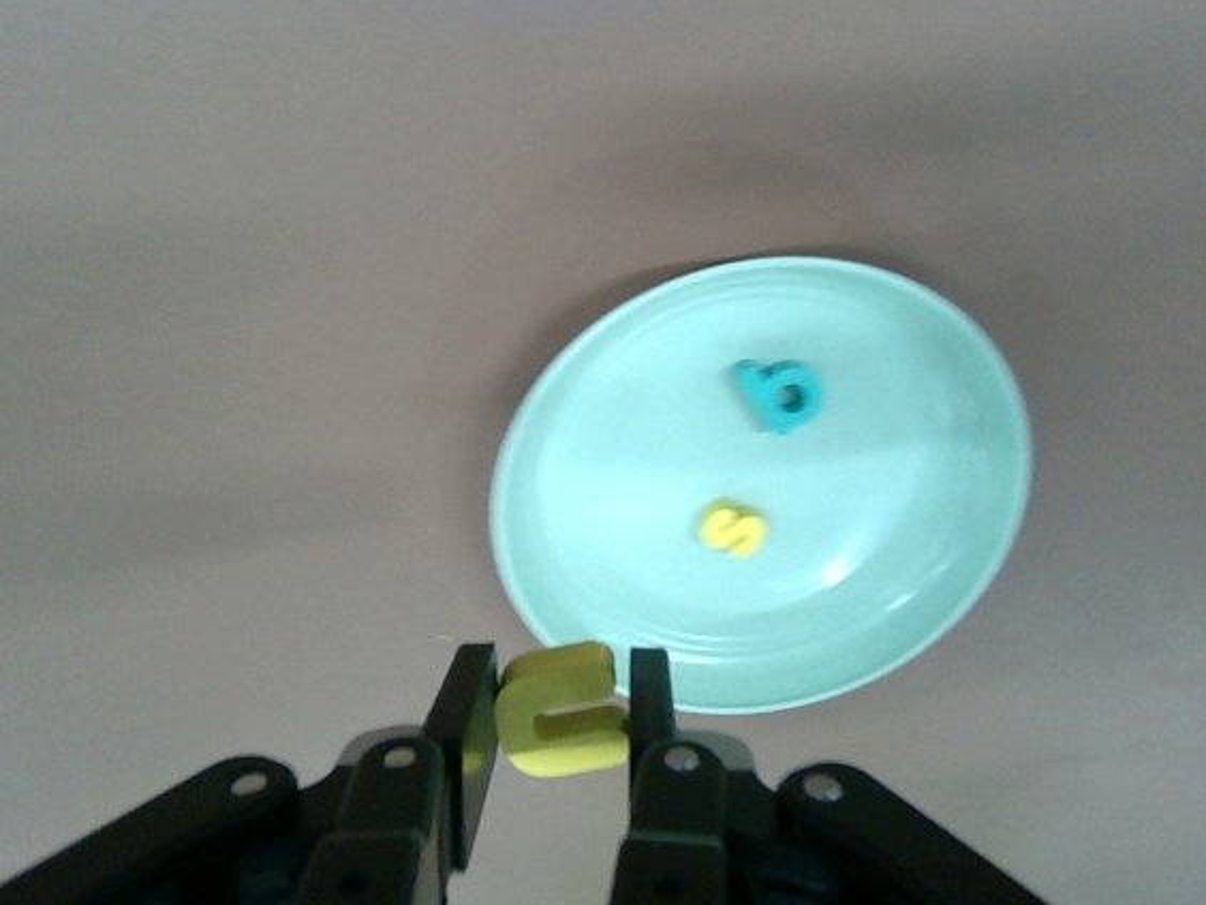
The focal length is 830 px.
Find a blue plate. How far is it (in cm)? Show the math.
Position in the image: (888, 499)
Edges: (495, 484), (1027, 484)
Apparent size = 1027 − 495 = 532 px
Physical size ≈ 19.5 cm
Depth = focal length × physical size ÷ apparent size = 830 × 19.5 ÷ 532 = 30.4 cm
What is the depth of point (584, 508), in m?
0.320
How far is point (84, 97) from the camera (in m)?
0.250
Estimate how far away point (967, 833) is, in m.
0.436
